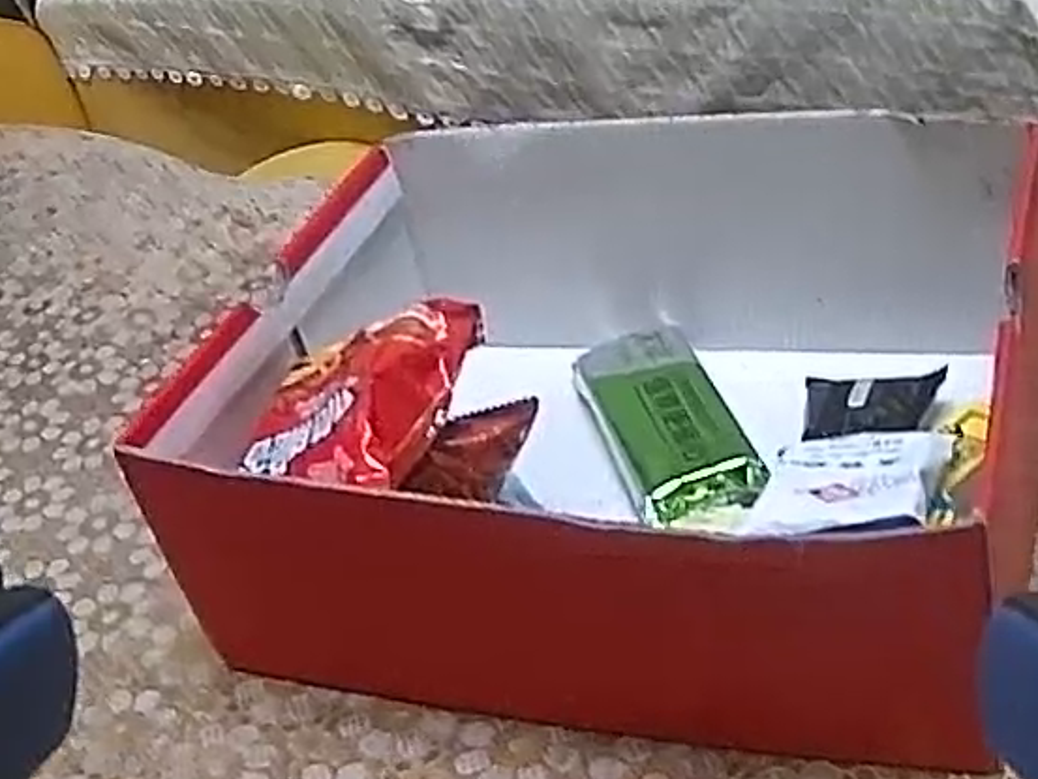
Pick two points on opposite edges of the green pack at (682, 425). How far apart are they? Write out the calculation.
Real size ≈ 4.8 cm
Endpoints: (612, 461), (726, 404)
Size in pixels = √((726 - 612)² + (461 - 404)²) = 127 px
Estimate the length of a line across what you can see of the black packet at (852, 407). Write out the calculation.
Real size ≈ 4.8 cm
Endpoints: (804, 410), (935, 402)
Size in pixels = √((935 - 804)² + (410 - 402)²) = 131 px
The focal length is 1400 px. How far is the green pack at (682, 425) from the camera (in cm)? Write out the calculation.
Depth = focal length · real size / size in pixels = 1400 · 4.8 / 127 = 52.9 cm
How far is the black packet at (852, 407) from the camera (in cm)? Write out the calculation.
Depth = focal length · real size / size in pixels = 1400 · 4.8 / 131 = 51.3 cm
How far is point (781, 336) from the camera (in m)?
0.57
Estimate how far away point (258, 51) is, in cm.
150.8
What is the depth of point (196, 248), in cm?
78.9
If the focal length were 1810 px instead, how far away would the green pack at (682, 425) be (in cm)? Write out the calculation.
Depth = focal length · real size / size in pixels = 1810 · 4.8 / 127 = 68.4 cm
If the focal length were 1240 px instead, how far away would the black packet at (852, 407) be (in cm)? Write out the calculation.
Depth = focal length · real size / size in pixels = 1240 · 4.8 / 131 = 45.4 cm
